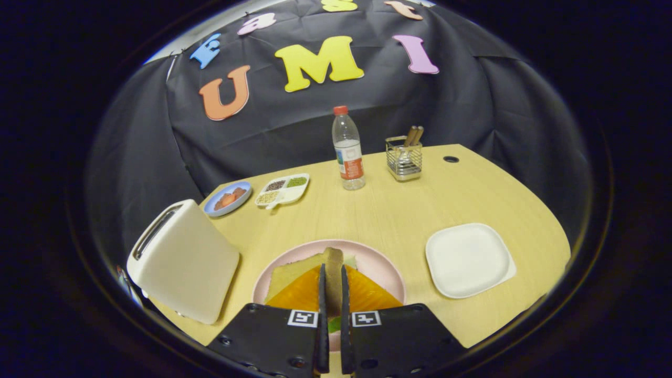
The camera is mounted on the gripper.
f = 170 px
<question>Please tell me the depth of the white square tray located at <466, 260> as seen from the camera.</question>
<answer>It's about 17.9 centimeters away.</answer>
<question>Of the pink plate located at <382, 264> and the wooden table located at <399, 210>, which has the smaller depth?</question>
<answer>the pink plate</answer>
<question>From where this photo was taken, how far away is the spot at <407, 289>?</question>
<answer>Estimated at 17.3 centimeters.</answer>
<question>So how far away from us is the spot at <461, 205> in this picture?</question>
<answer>Estimated at 30.2 centimeters.</answer>
